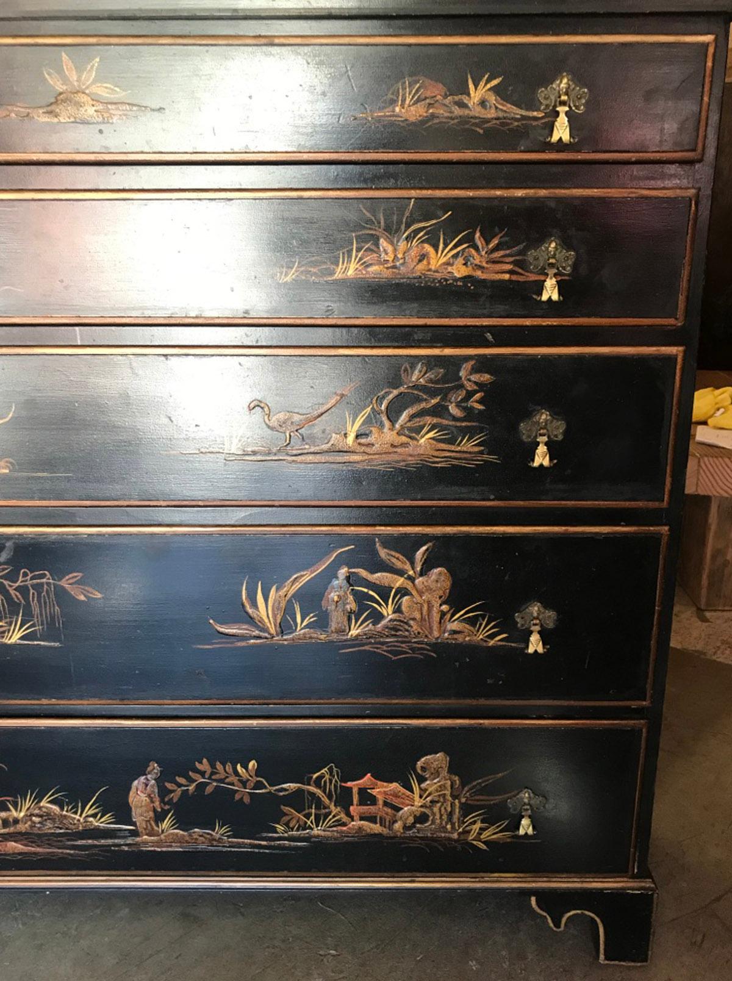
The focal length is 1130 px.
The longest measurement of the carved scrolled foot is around 0.16 meters.
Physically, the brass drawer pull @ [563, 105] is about 0.07 meters in length.
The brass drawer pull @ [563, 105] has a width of 0.04 meters.
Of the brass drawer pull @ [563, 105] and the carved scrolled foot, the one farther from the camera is the carved scrolled foot.
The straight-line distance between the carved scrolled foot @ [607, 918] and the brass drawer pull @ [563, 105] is 0.96 meters.
